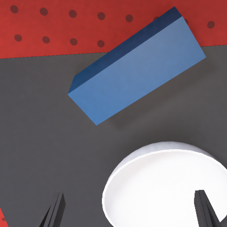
Relative to the camera, pixel 36,144 sits at a depth of 43.3 cm.
The distance between the lens and the bowl at 165,190 is 46.8 cm.
Checking pixel 216,121 against the block at 136,67, the one with less depth is the block at 136,67.
The image puts pixel 173,96 at a depth of 38.3 cm.
Pixel 79,103 has a depth from the camera of 33.5 cm.
Pixel 155,1 lies at roughly 32.3 cm from the camera.
Between pixel 12,16 and pixel 76,173, the more distant from the lens is pixel 76,173.
